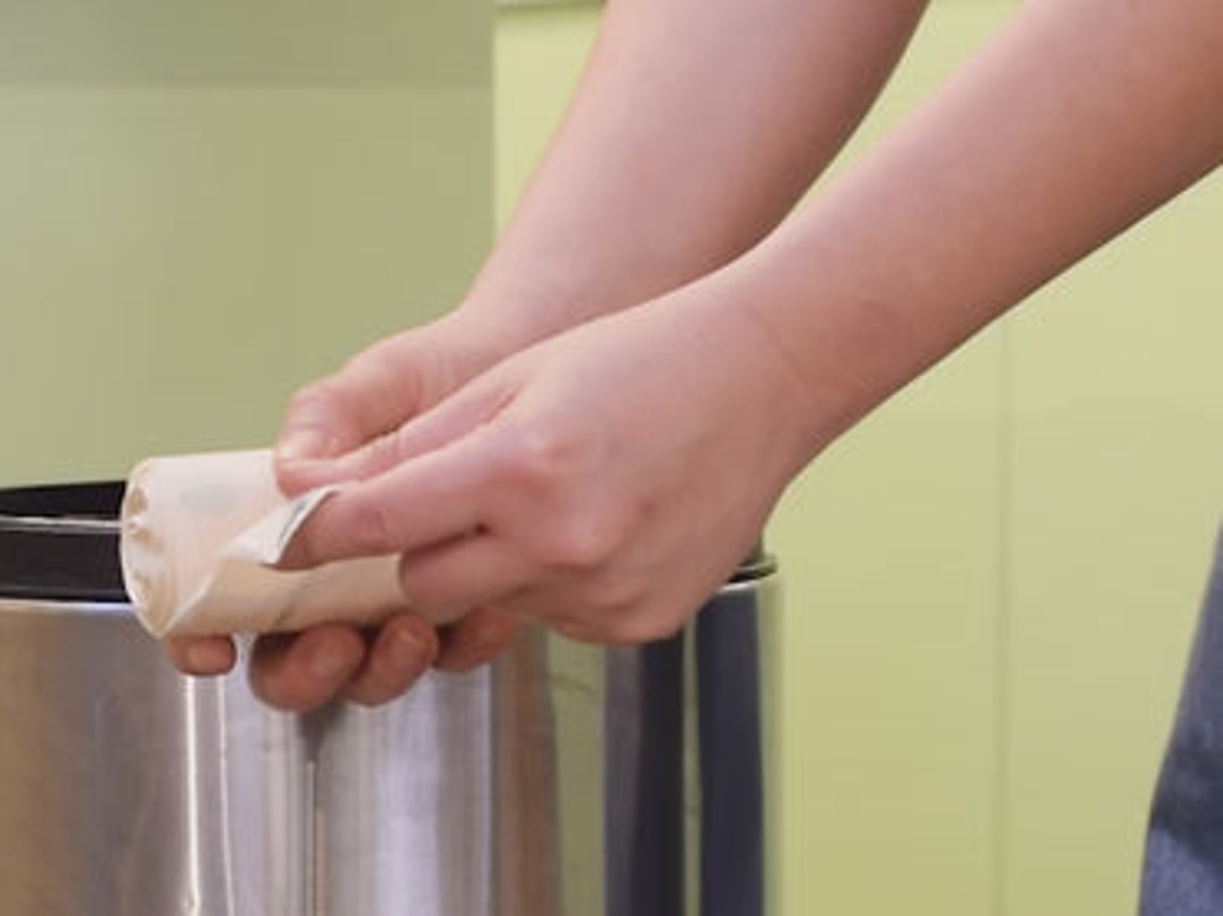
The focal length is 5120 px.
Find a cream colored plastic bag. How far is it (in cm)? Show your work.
Location: (235, 551)
Opposite edges: (123, 512), (400, 607)
Span in pixels = √((400 - 123)² + (607 - 512)²) = 293 px
True span ≈ 8.8 cm
Depth = focal length × true span / span in pixels = 5120 × 8.8 / 293 = 153.8 cm
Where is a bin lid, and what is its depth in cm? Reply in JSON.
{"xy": [34, 542], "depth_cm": 167.8}
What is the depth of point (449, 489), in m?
1.44
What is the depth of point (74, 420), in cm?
209.9
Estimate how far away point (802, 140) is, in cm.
169.4
